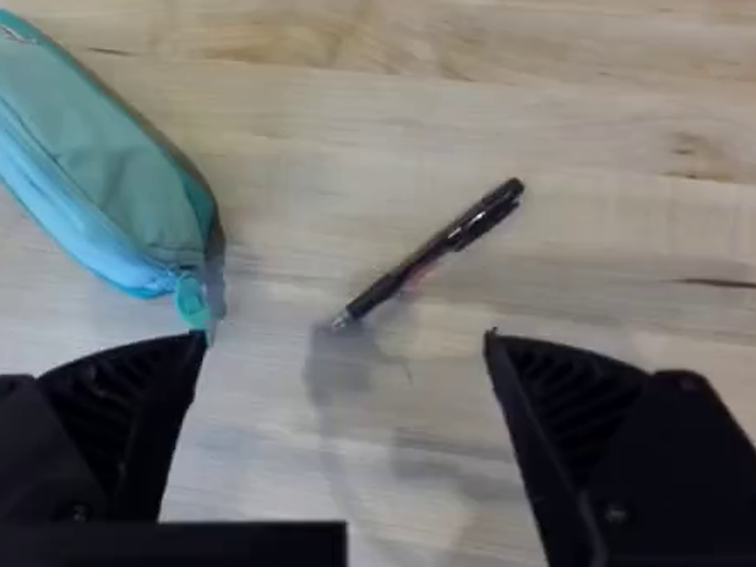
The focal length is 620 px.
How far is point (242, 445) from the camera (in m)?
0.39
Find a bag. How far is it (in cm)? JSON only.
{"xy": [60, 147], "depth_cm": 31.8}
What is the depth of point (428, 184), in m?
0.38
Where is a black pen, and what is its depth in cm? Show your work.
Position in the image: (435, 251)
Opposite edges: (334, 328), (523, 186)
Size in pixels = √((523 - 334)² + (328 - 186)²) = 236 px
Actual size ≈ 14.1 cm
Distance from the camera = focal length · actual size / size in pixels = 620 · 14.1 / 236 = 37.0 cm
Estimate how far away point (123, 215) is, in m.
0.32
